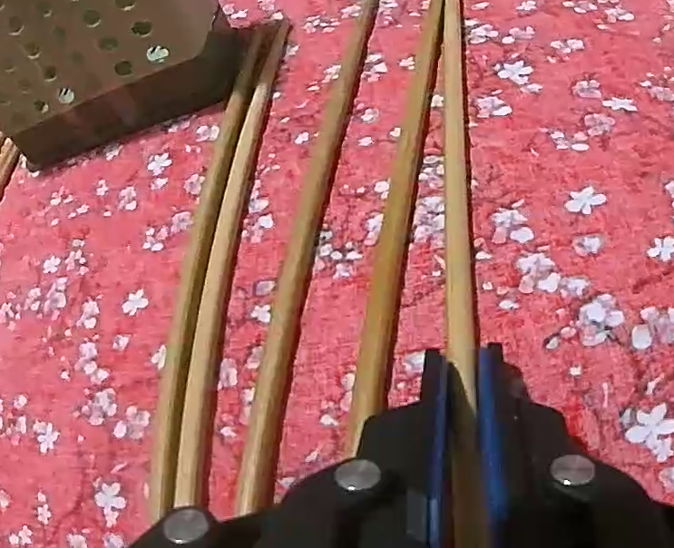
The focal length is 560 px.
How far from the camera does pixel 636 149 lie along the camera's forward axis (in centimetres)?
14.8

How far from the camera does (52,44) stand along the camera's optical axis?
8.11 inches

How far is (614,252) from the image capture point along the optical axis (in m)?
0.13

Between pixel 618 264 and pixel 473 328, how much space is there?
4.2cm

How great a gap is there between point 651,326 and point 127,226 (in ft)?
0.60

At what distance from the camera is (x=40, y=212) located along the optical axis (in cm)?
24.2

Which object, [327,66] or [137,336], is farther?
[327,66]

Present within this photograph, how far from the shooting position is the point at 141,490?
0.14 meters

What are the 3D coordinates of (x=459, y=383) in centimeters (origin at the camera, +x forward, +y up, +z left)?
(12.9, -2.6, -2.8)

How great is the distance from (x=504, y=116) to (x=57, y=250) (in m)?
0.19

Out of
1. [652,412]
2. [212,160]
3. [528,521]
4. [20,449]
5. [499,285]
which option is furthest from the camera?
[212,160]

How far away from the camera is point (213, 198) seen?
0.20 m

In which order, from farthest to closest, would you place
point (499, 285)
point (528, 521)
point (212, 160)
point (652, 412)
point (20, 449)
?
point (212, 160) > point (20, 449) > point (499, 285) > point (652, 412) > point (528, 521)

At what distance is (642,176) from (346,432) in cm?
10.9

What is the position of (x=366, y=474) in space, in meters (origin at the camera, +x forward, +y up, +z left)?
(0.077, -0.029, -0.003)

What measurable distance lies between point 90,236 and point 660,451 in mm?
211

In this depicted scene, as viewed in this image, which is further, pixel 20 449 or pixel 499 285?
pixel 20 449

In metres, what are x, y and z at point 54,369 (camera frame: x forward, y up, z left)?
(0.182, -0.035, 0.104)

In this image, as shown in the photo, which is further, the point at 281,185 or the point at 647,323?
the point at 281,185

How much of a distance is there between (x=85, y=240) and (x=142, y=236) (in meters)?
0.03

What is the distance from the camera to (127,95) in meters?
0.23

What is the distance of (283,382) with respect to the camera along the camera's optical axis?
14.8cm

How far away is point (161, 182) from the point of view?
217mm
